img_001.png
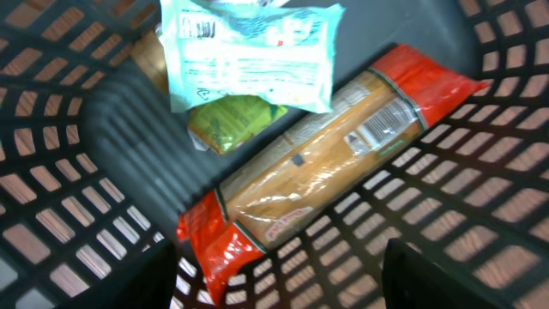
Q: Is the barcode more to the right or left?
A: Right.
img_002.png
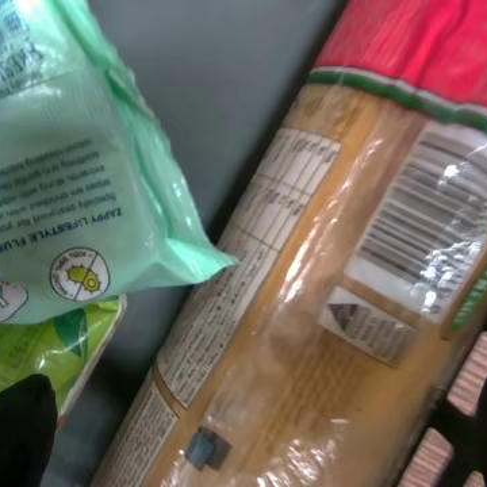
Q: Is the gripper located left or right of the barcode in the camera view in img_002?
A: Left.
